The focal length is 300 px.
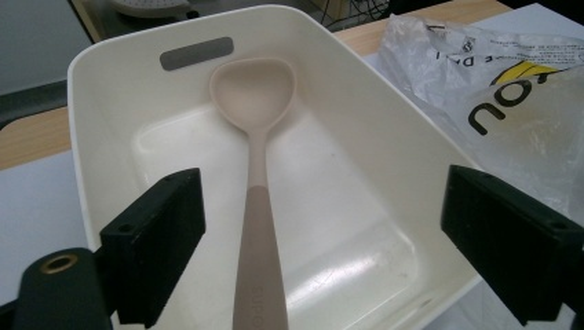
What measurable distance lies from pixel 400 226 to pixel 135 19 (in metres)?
1.63

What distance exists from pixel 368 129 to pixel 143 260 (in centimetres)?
21.3

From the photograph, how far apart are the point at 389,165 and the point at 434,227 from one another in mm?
57

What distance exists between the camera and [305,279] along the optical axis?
0.22 meters

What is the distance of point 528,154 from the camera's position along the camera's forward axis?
0.977ft

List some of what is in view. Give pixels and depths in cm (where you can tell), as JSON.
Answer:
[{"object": "spoon", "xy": [255, 103], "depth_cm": 31.4}, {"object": "bag", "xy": [510, 90]}]

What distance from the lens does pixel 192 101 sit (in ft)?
1.01

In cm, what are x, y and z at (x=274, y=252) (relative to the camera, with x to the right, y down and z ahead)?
(-0.8, 4.3, 14.6)

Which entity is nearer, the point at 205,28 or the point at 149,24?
the point at 205,28

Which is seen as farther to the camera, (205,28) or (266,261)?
(205,28)

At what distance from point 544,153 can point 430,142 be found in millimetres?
182

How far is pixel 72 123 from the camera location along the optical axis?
0.18m

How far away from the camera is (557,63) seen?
38.2cm

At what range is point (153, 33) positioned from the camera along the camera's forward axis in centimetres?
24.6

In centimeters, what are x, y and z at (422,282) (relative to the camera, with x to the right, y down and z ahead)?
(9.7, 8.8, 22.0)

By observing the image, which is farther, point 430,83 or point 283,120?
point 430,83

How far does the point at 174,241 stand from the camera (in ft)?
0.27

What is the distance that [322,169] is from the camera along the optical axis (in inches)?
11.02
